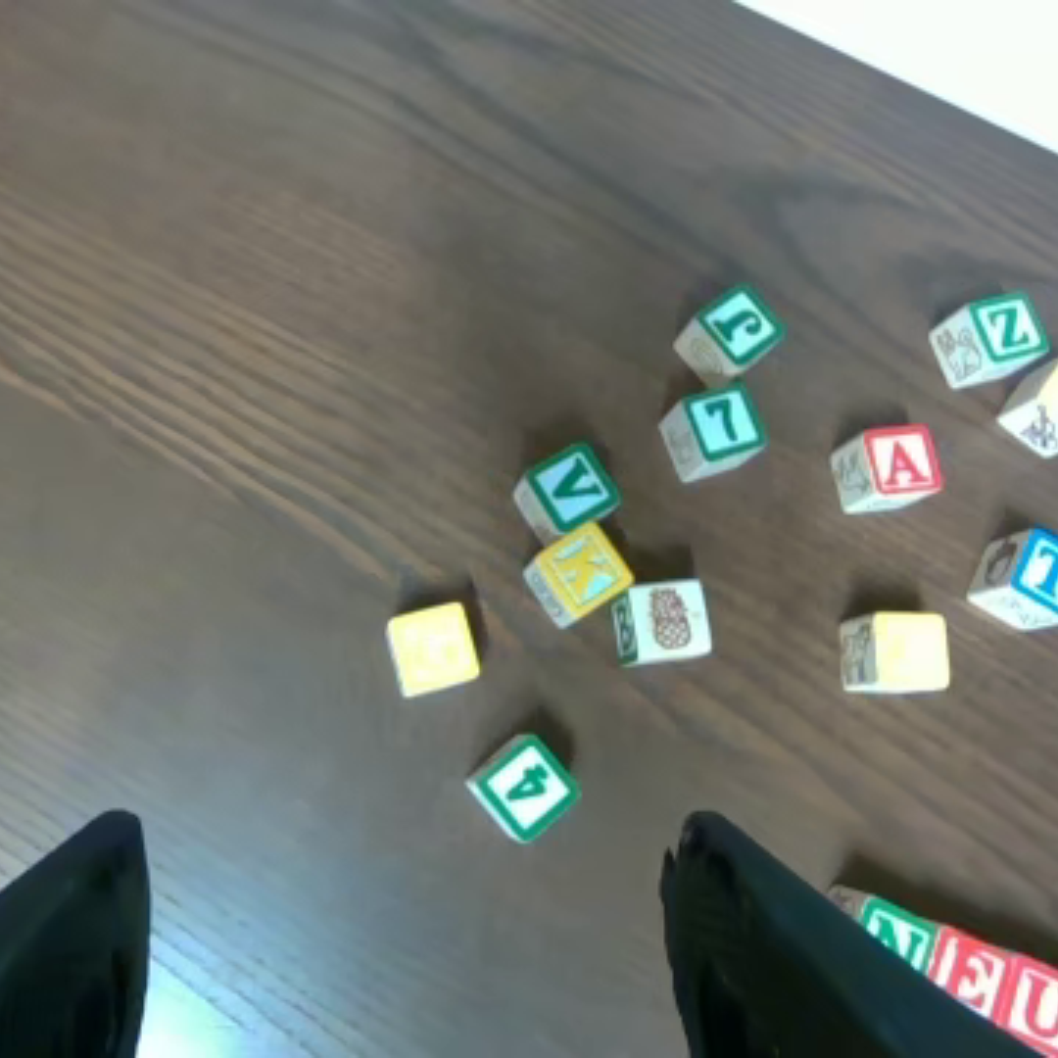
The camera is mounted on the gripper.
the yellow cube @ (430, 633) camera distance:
15 inches.
